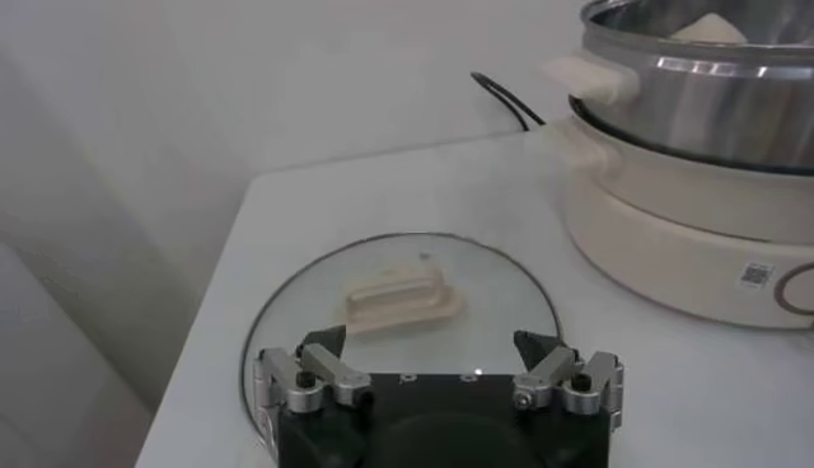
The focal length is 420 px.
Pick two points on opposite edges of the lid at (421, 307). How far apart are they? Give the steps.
True size ≈ 26.8 cm
Endpoints: (251, 329), (545, 292)
Apparent size = √((545 − 251)² + (329 − 292)²) = 296 px
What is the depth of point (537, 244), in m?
0.441
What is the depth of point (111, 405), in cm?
62.6
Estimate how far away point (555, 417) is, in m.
0.141
